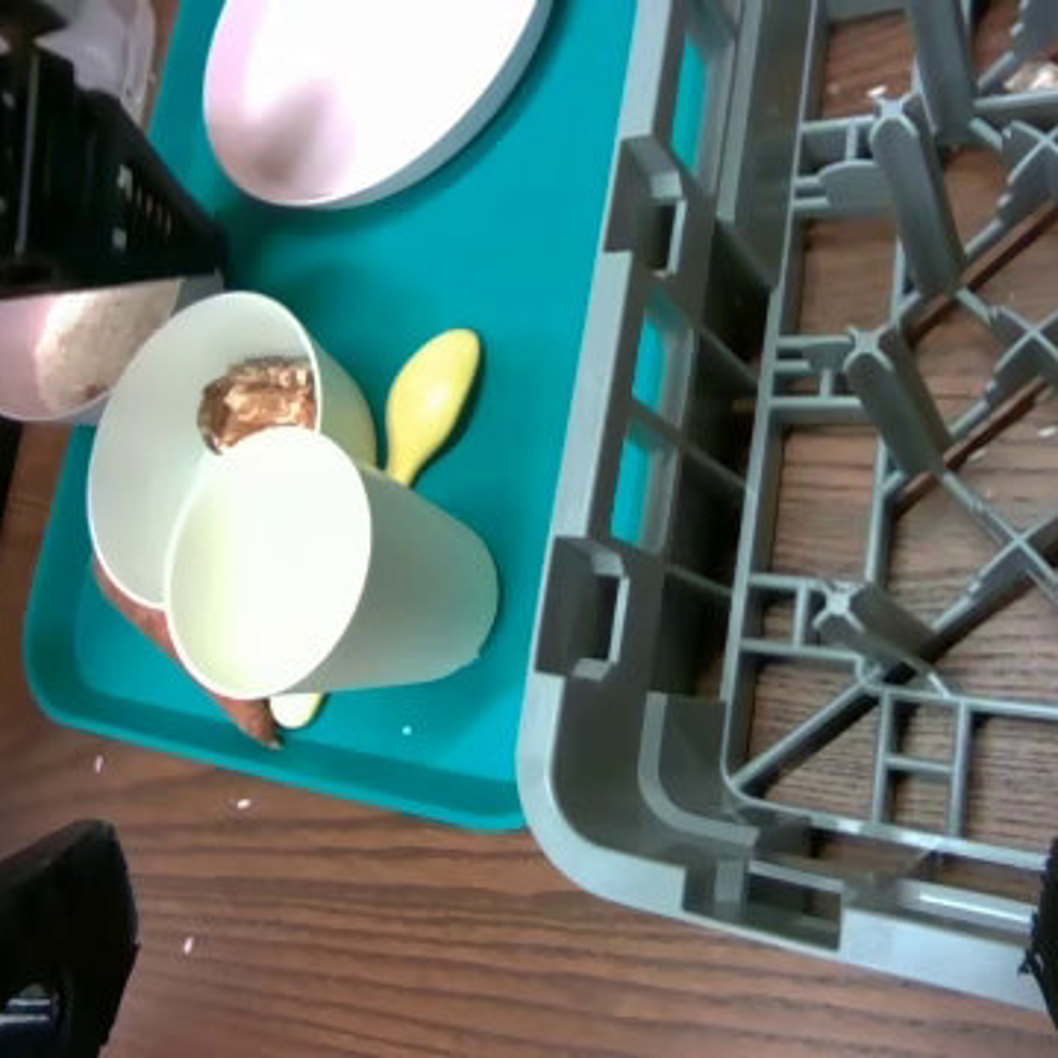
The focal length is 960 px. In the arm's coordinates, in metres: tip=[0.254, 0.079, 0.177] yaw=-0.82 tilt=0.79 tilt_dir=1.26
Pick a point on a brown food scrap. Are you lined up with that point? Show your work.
Brown food scrap: pixel (254, 398)
Going straight down, the gripper lands at: (879, 808)
Error right in the picture ≈ -0.227 m
Error up in the picture ≈ 0.149 m
Picture right, in the arm's axes = (cos(yaw), sin(yaw)) = (cos(-0.82), sin(-0.82)) = (0.682, -0.731)
Picture up, in the arm's axes = (-sin(yaw), cos(yaw)) = (0.731, 0.682)
Move = error right · picture right + error up · picture up = -0.227 · (0.682, -0.731) + 0.149 · (0.731, 0.682) = (-0.046, 0.268) m
New position = tip + move = (0.254, 0.079) + (-0.046, 0.268) = (0.208, 0.347) m
Length of the move = √((-0.046)² + 0.268²) = 0.272 m
Lined up (within 0.02 m)? 0.272 ≥ 0.02, so no
